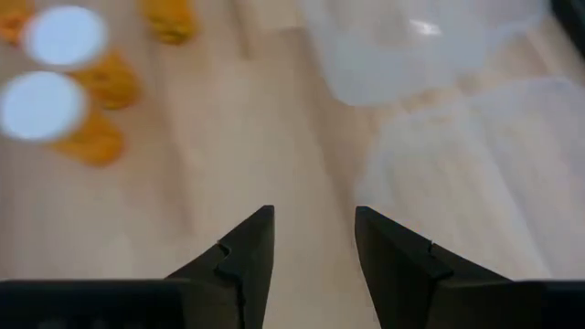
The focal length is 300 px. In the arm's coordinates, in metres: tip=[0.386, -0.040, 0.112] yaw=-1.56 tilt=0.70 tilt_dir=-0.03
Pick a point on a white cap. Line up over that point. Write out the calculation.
White cap: pixel (43, 99)
Spot straight below the gripper: (298, 244)
Error right in the picture ≈ -0.156 m
Error up in the picture ≈ 0.077 m
Picture right, in the arm's axes = (cos(yaw), sin(yaw)) = (cos(-1.56), sin(-1.56)) = (0.011, -1.000)
Picture up, in the arm's axes = (-sin(yaw), cos(yaw)) = (1.000, 0.011)
Move = error right × picture right + error up × picture up = -0.156 × (0.011, -1.000) + 0.077 × (1.000, 0.011) = (0.075, 0.157) m
New position = tip + move = (0.386, -0.040) + (0.075, 0.157) = (0.461, 0.117) m
Distance to move = √(0.075² + 0.157²) = 0.174 m
Already lined up (within 0.02 m)? 0.174 ≥ 0.02, so no
